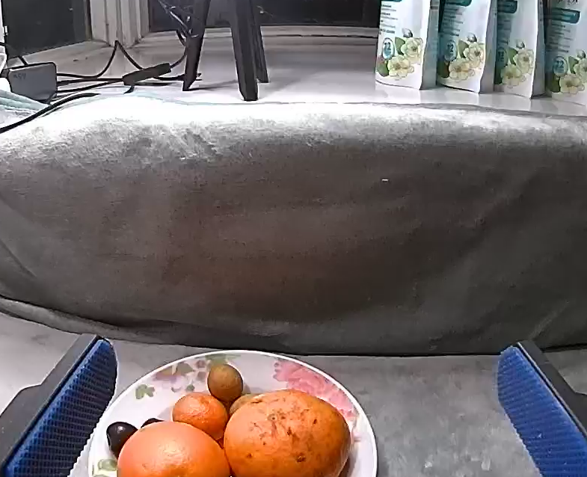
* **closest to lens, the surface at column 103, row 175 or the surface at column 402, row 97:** surface at column 103, row 175
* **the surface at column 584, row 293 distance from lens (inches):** 13
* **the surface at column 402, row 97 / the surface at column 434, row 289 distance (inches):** 7
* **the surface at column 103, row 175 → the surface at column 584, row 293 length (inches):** 15
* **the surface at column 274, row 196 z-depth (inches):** 12
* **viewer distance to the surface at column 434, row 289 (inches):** 14
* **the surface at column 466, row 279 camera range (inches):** 13
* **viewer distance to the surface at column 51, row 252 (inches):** 14
